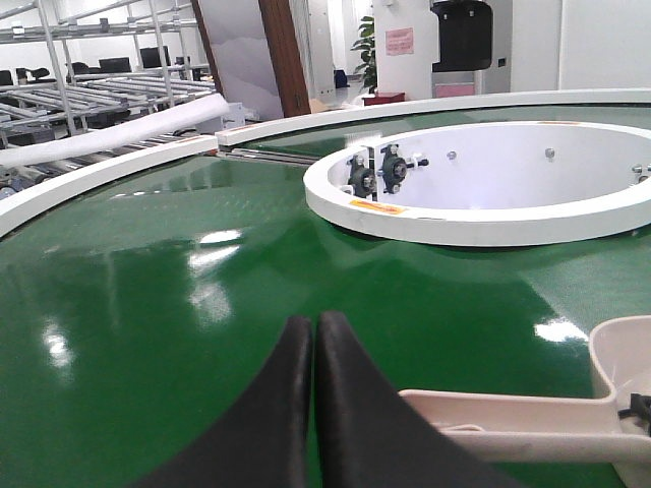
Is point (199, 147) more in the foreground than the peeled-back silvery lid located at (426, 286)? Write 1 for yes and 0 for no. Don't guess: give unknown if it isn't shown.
unknown
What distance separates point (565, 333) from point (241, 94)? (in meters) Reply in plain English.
Between point (565, 333) and point (241, 94), the distance is 1.97m.
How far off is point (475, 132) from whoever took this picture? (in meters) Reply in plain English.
Along the camera's viewing axis, point (475, 132) is 1.11m out.
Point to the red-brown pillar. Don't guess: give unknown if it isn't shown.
(285, 52)
